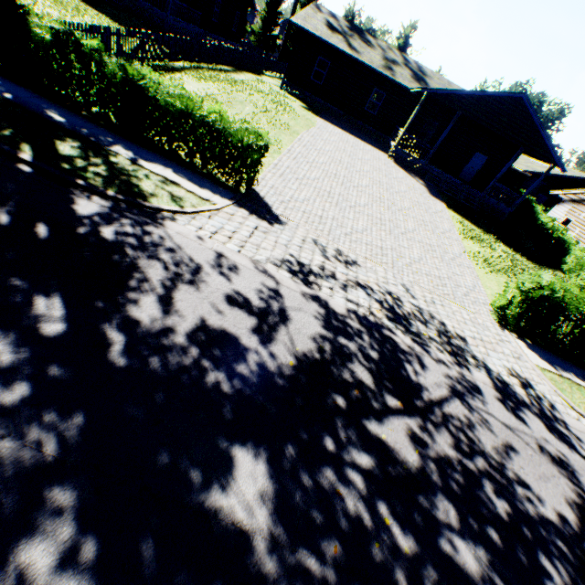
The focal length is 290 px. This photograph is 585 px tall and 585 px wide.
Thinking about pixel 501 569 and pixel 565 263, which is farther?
pixel 565 263

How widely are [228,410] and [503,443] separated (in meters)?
5.54

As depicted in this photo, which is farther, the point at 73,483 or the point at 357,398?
the point at 357,398

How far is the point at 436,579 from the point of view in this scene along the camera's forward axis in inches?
140

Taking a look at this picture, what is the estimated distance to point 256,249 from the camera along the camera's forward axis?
7.30 metres

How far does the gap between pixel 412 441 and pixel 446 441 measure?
799mm

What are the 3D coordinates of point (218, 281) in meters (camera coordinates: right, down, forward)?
(-1.47, -0.21, 5.84)

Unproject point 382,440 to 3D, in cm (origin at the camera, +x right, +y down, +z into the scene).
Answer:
(145, 237, 470)

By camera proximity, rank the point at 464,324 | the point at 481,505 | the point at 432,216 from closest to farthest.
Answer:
the point at 481,505, the point at 464,324, the point at 432,216

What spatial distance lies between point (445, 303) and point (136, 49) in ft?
57.2

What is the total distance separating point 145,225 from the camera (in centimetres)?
621

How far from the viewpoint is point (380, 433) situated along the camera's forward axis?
4.77m

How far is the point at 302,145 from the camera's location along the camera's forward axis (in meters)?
15.4

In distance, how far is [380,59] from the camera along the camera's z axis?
75.3 ft

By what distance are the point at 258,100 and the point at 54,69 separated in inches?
435

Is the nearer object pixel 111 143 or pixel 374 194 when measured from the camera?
pixel 111 143

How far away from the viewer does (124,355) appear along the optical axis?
13.0ft

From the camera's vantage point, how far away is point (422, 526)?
395 centimetres

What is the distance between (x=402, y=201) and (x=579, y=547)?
14219mm

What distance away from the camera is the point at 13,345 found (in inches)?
137

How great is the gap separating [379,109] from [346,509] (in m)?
27.7

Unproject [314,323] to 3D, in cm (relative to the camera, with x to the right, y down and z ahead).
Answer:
(47, 64, 613)

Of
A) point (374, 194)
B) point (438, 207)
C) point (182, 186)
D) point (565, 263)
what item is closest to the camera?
point (182, 186)
